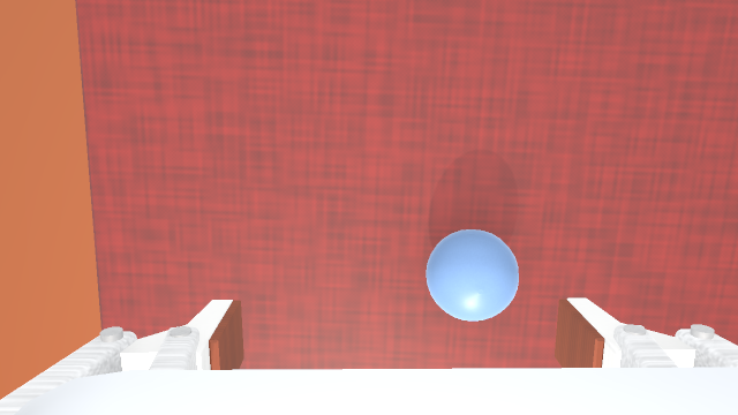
### How do I reposition the tool tip sideways and up or down so it's aimed at the spot at pixel (140, 59)?
10.8cm left, 7.6cm up

### Which is closer to the hand's fingertips, the spot at pixel (340, 50) or the ball?
the ball

### Do the fingers need to come up or go down in the wrist cam's view to aim at the spot at pixel (394, 348)?
down

### Estimate how far from the lens the spot at pixel (394, 348) is.
26.5cm

### How far away from the viewer does the spot at pixel (140, 59) sit?
23.7cm

